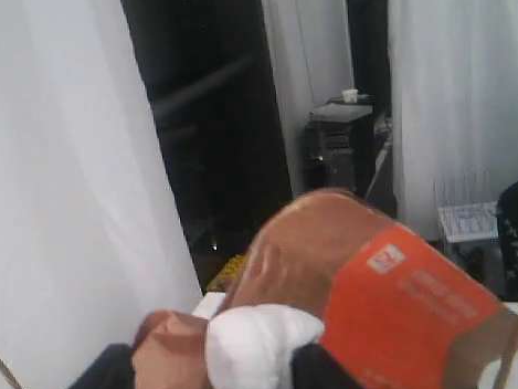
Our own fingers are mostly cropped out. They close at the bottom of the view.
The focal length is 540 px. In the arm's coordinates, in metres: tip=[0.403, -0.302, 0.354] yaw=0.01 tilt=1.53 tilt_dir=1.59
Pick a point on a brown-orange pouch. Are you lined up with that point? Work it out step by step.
Brown-orange pouch: pixel (395, 317)
Spot straight below the gripper: (213, 382)
Gap right in the image ≈ 0.050 m
Gap up in the image ≈ 0.042 m
Image right, in the arm's axes = (cos(yaw), sin(yaw)) = (cos(0.01), sin(0.01)) = (1.000, 0.010)
Image up, in the arm's axes = (-sin(yaw), cos(yaw)) = (-0.010, 1.000)
Move = gap right × image right + gap up × image up = 0.050 × (1.000, 0.010) + 0.042 × (-0.010, 1.000) = (0.050, 0.043) m
Goal = tip + move = (0.403, -0.302) + (0.050, 0.043) = (0.453, -0.259) m
Length of the move = √(0.050² + 0.043²) = 0.066 m
Lined up (within 0.02 m)? 0.066 ≥ 0.02, so no
